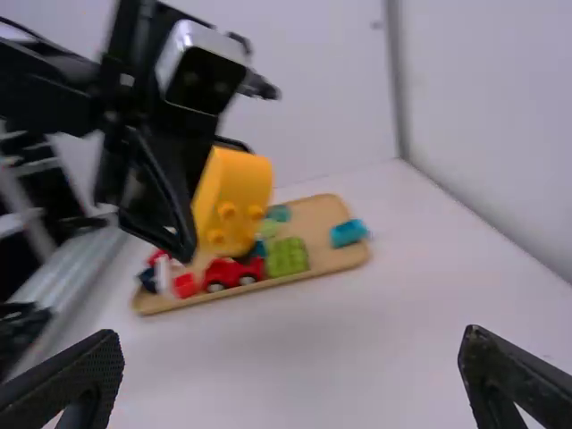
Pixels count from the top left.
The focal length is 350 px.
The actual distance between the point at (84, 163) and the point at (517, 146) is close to 88.0cm.
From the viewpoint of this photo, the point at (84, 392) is 8.0cm away.
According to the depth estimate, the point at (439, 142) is 69.4cm from the camera.
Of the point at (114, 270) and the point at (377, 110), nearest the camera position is the point at (114, 270).
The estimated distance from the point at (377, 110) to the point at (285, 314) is 56.7cm.
